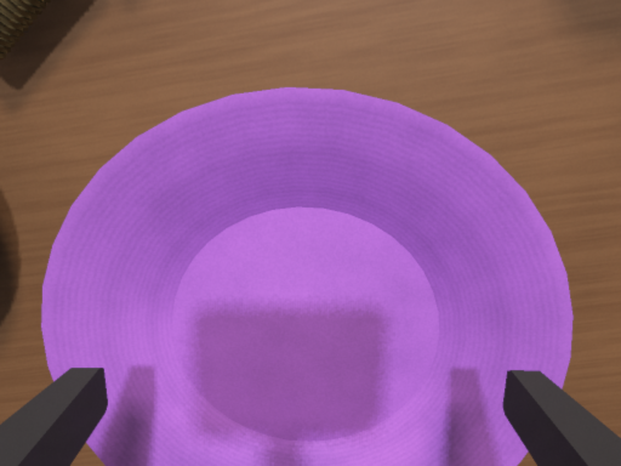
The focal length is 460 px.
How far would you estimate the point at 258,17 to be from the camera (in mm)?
120

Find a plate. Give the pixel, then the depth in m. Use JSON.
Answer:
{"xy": [305, 289], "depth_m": 0.141}

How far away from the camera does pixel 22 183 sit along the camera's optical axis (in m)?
0.14

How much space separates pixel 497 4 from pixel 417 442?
0.437ft

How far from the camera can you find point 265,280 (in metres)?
0.14

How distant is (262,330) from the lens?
146 millimetres

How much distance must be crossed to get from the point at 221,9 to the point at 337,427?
0.444 feet

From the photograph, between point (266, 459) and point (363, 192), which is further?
point (266, 459)

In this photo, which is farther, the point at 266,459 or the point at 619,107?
the point at 266,459

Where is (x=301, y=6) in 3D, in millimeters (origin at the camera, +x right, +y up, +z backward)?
(-2, 59, -119)

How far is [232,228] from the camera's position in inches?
5.32

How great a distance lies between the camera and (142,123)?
0.13 meters

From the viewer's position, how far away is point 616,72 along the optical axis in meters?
0.12

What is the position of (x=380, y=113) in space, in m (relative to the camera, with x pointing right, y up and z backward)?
(0.017, 0.029, -0.109)

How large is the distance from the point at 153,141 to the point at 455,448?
131 millimetres

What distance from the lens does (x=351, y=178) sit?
0.403ft

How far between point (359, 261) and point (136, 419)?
0.291ft

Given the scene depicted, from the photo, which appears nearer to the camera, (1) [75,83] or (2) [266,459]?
(1) [75,83]
